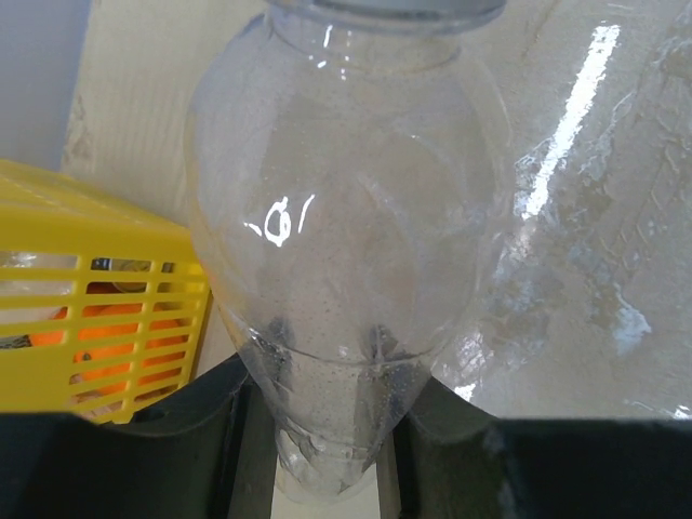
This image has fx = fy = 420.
For this image, determine the depth of the spot at pixel [674, 23]. Reply in plain English. The estimated depth of the spot at pixel [674, 23] from the camera is 19.4 cm.
How do the spot at pixel [185, 41] and the spot at pixel [122, 388] compare, which is closer to the camera? Reply in plain English. Comparing how far the spot at pixel [185, 41] and the spot at pixel [122, 388] are from the camera, the nearer is the spot at pixel [122, 388].
Tell me how far into the scene the spot at pixel [611, 266] sits, measured from the camera. Reply in plain English. From the viewpoint of this photo, the spot at pixel [611, 266] is 20.6 cm away.
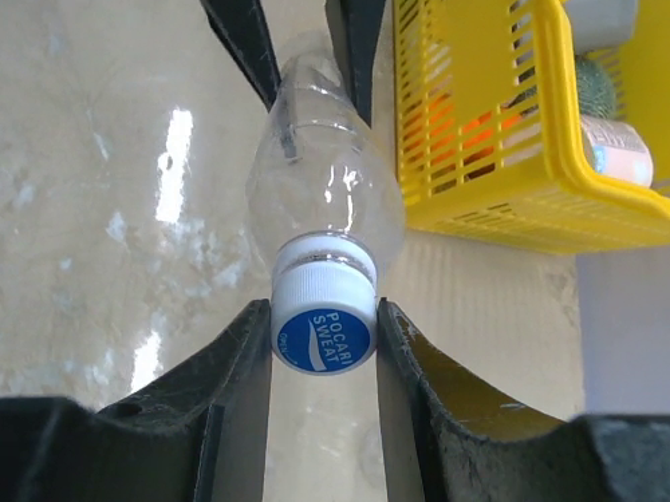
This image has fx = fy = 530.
For this image, determine the depth of the spot at pixel [235, 244]. Reply in plain English. The estimated depth of the spot at pixel [235, 244] from the camera is 46.7 cm.
How do the spot at pixel [161, 55] and the spot at pixel [456, 378] compare, which is closer to the camera? Reply in plain English. Comparing how far the spot at pixel [161, 55] and the spot at pixel [456, 378] are from the camera, the nearer is the spot at pixel [456, 378].
Tell me how far into the scene the spot at pixel [190, 315] sits, measured from the camera. Reply in plain English. From the viewpoint of this photo, the spot at pixel [190, 315] is 43.6 cm away.
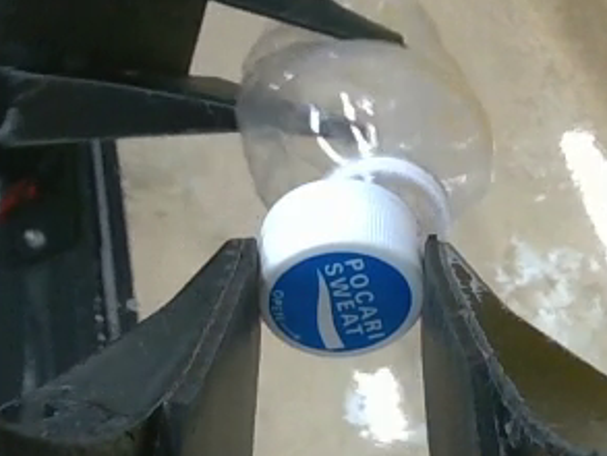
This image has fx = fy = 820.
For this image, determine the depth of the spot at pixel [311, 206]. Reply in plain English. The estimated depth of the spot at pixel [311, 206] from the camera is 14.0 cm.
How do the spot at pixel [531, 311] and the spot at pixel [402, 330] compare, which is closer to the camera? Reply in plain English. Comparing how far the spot at pixel [531, 311] and the spot at pixel [402, 330] are from the camera, the nearer is the spot at pixel [402, 330].
Tell me how far into the scene the spot at pixel [386, 71] sits, measured from the camera. Reply in plain English. From the viewpoint of this photo, the spot at pixel [386, 71] is 24.3 cm away.
